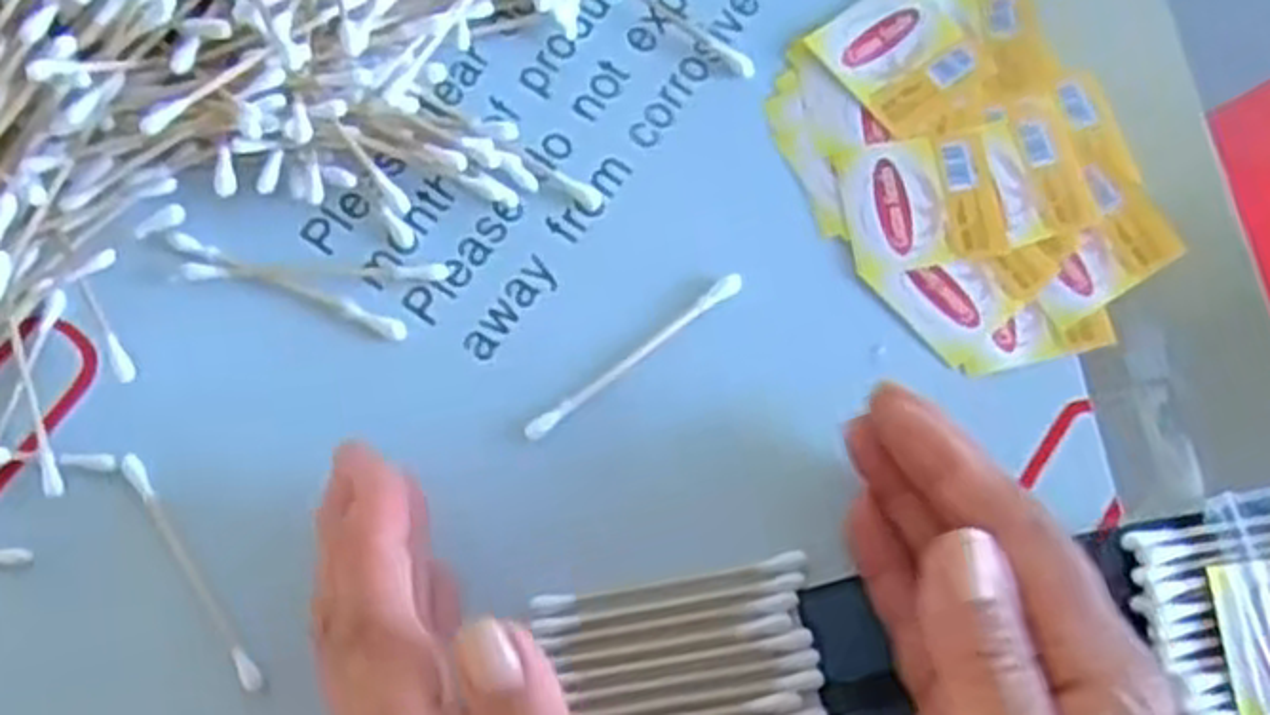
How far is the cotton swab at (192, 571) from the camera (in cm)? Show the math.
Opposite edges: (124, 454), (258, 692)
Actual size ≈ 7.2 cm
Apparent size = √((258 - 124)² + (692 - 454)²) = 273 px
Focal length ≈ 1290 px
Depth = focal length · actual size / apparent size = 1290 · 7.2 / 273 = 34.0 cm
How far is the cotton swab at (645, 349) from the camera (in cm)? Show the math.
Opposite edges: (524, 437), (741, 276)
Actual size ≈ 7.5 cm
Apparent size = √((741 - 524)² + (437 - 276)²) = 270 px
Depth = focal length · actual size / apparent size = 1290 · 7.5 / 270 = 35.8 cm
